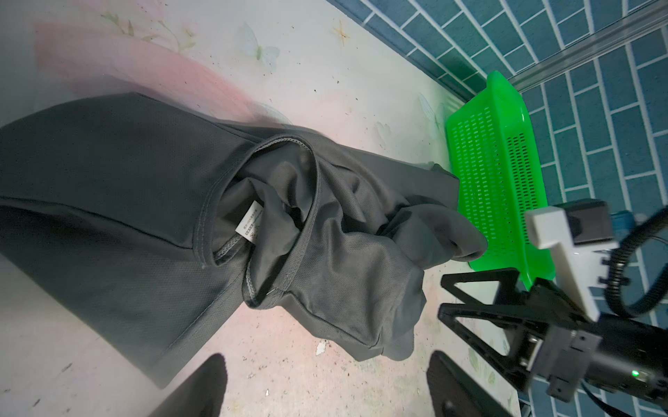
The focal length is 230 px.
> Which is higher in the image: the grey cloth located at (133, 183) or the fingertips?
the grey cloth located at (133, 183)
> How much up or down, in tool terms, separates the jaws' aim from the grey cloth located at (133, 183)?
up by 45mm
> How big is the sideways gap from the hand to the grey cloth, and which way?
left by 118mm
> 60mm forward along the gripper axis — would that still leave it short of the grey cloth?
yes
